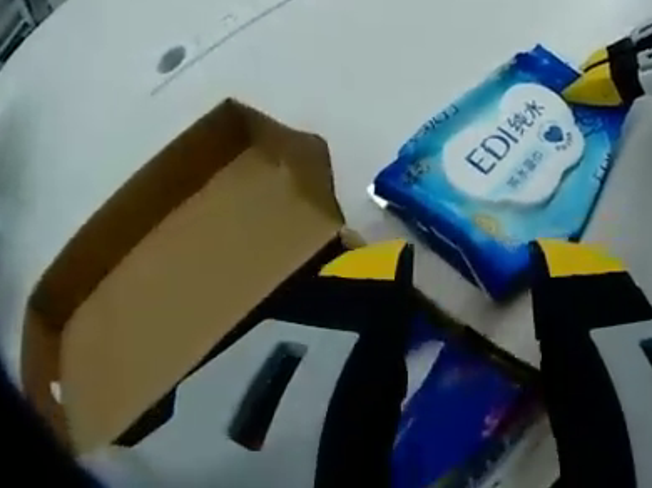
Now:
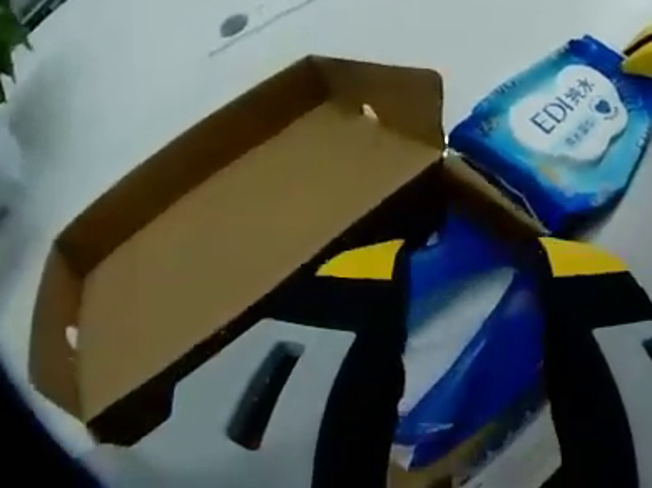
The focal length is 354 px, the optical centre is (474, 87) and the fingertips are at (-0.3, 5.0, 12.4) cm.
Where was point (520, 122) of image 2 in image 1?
[454, 163]
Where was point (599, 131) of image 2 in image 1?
[549, 164]
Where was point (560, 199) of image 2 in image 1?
[500, 256]
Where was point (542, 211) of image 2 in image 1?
[480, 270]
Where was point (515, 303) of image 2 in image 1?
[446, 377]
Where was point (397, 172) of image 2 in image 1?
[309, 239]
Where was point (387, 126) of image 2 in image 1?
[297, 185]
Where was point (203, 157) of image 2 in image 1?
[143, 210]
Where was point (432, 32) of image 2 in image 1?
[374, 49]
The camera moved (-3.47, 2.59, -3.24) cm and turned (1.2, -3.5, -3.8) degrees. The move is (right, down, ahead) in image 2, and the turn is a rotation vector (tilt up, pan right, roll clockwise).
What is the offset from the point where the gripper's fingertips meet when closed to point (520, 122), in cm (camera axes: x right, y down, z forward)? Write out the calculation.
Match in image 1: (454, 163)
Lens distortion: small
With the camera's turn undone = (454, 163) rotated by (-1.2, 3.5, 3.8) degrees = (470, 170)
Shift in x = 470 - 520 = -50 px
Pixels from centre = 470 - 474 = -4 px
Depth = (focal length × move right - pixels from centre × move ahead) / shift = (354 × (-3.47) - (-4) × (-3.24)) / (-50) = (-1228.38 - 12.96) / (-50) = -1241.34 / (-50) = 24.8 cm
Right of the camera = (x - centre x) × depth / focal length = (520 - 474) × 24.8 / 354 = 3.2 cm
Down from the camera = (y - centre y) × depth / focal length = (122 - 87) × 24.8 / 354 = 2.5 cm
From the fingertips = (right, down, depth) - fingertips = (3.2, 2.5, 24.8) - (-0.3, 5.0, 12.4) = (3.5, -2.5, 12.4) cm
Between the fingers? no
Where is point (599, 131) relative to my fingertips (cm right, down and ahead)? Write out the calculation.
Match in image 1: (549, 164)
Lens distortion: small
With the camera's turn undone = (549, 164) rotated by (-1.2, 3.5, 3.8) degrees = (567, 179)
Shift in y = 179 - 131 = 48 px
Pixels from centre = 179 - 87 = 92 px
Depth = (focal length × move down - pixels from centre × move ahead) / shift = (354 × 2.59 - 92 × (-3.24)) / 48 = (916.86 - (-298.08)) / 48 = 1214.94 / 48 = 25.3 cm
Right of the camera ≈ 9.4 cm
Down from the camera ≈ 3.3 cm
From the fingertips = (right, down, depth) - fingertips = (9.4, 3.3, 25.3) - (-0.3, 5.0, 12.4) = (9.7, -1.7, 12.9) cm
Between the fingers? no
